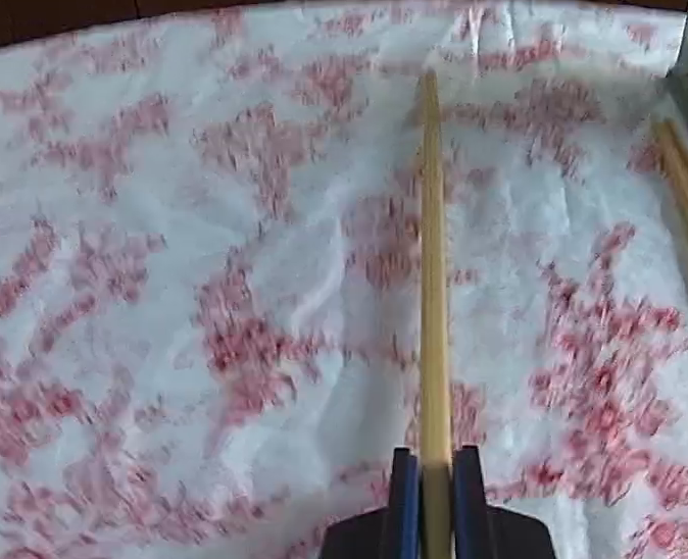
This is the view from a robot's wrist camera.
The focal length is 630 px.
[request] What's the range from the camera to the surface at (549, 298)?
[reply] approx. 6.7 in
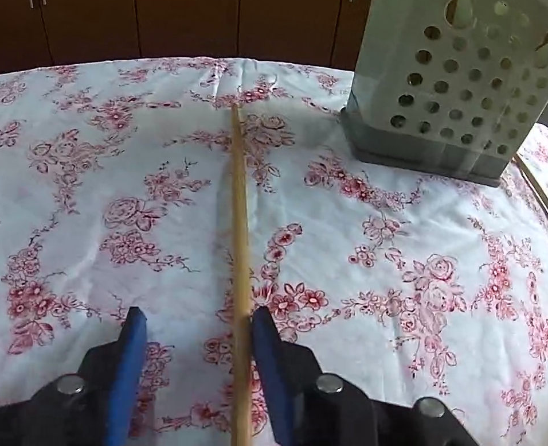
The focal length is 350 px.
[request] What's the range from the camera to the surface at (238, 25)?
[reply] approx. 46.1 in
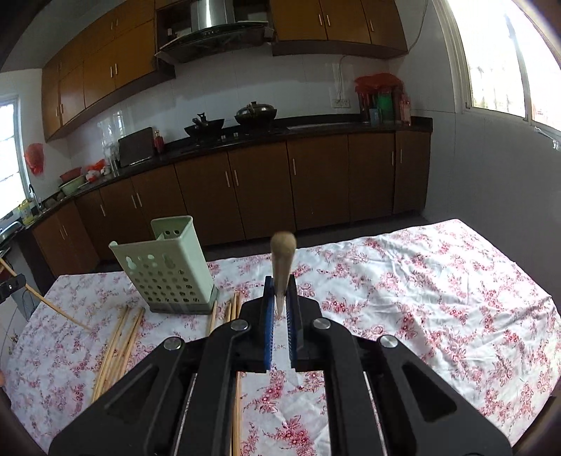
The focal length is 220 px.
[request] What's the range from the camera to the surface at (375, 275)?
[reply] approx. 13.2 in
